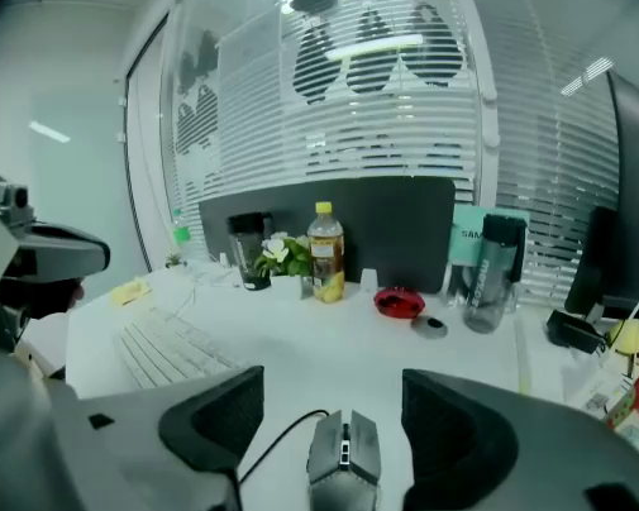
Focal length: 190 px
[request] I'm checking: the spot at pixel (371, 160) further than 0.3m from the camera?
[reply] Yes.
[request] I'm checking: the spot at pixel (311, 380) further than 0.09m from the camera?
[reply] Yes.
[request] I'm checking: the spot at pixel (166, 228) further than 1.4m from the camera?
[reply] No.
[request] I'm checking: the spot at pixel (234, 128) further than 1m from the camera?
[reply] No.
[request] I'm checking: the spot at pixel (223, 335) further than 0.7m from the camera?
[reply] No.
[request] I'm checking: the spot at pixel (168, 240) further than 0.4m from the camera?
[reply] Yes.
